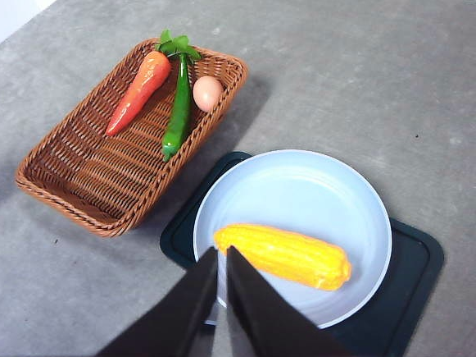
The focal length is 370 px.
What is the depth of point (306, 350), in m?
0.067
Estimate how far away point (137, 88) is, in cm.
52.4
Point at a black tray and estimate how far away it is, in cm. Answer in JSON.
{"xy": [378, 331], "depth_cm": 33.7}
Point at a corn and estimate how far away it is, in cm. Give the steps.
Position in the image: (292, 255)
Endpoints: (216, 232), (350, 273)
Size in pixels = √((350 - 216)² + (273 - 232)²) = 140 px
Physical size ≈ 13.6 cm
Depth = focal length × physical size / size in pixels = 370 × 13.6 / 140 = 35.9 cm
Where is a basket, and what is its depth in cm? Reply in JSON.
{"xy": [103, 180], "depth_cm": 49.1}
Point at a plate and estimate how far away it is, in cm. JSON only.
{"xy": [307, 193], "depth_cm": 42.4}
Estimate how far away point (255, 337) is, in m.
0.071
